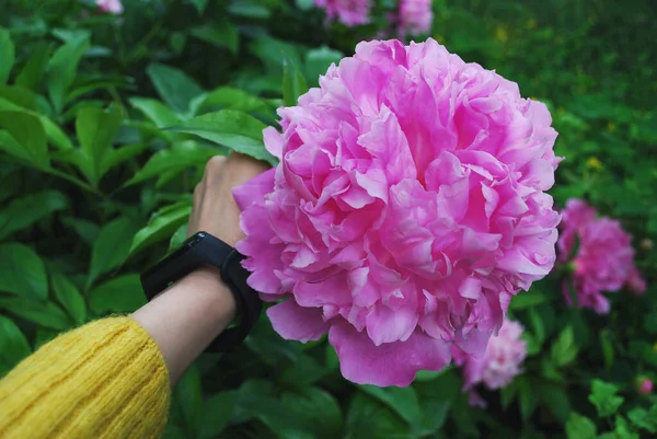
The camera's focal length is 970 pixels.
Query: At what distance from the camera does the green leaf at (x=230, y=131) appear?
Result: Approx. 24.3 in.
Query: what depth is the wristwatch at (x=229, y=275) at
Result: Approx. 22.3 in.
